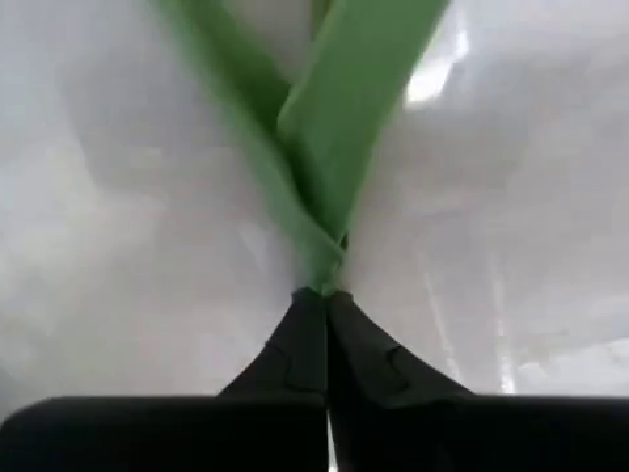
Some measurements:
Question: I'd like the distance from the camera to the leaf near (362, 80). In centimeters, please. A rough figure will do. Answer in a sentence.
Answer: In camera coordinates, the leaf near (362, 80) has a depth of 8 centimeters.

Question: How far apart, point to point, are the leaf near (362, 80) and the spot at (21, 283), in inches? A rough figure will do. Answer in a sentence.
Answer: The direct distance between the leaf near (362, 80) and the spot at (21, 283) works out to 4 inches.

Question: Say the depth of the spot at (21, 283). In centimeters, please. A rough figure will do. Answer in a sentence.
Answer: The z-distance from the camera to the spot at (21, 283) is 10 centimeters.

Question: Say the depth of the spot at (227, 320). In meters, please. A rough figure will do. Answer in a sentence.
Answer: The spot at (227, 320) appears at a camera distance of 0.11 meters.

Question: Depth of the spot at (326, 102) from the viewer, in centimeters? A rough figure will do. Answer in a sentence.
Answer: Measured from the camera, the spot at (326, 102) is 9 centimeters away.

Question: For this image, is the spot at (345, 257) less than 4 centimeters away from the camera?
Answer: Nope

